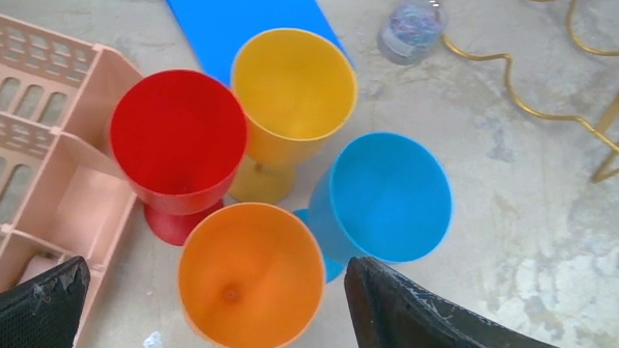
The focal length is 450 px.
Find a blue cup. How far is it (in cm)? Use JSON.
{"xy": [376, 215], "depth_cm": 34.8}
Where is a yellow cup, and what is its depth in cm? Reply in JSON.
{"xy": [293, 77], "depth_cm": 34.3}
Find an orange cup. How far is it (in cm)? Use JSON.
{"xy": [250, 265], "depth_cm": 33.3}
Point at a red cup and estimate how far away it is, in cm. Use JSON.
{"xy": [177, 130], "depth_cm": 32.0}
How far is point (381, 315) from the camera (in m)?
0.12
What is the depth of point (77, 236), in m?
0.37
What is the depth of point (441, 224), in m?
0.28
